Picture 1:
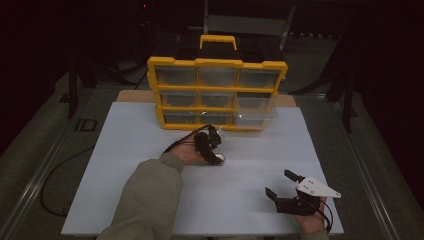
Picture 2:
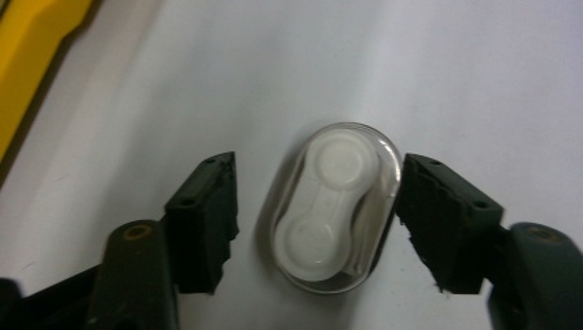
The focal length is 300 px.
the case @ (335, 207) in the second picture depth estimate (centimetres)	11
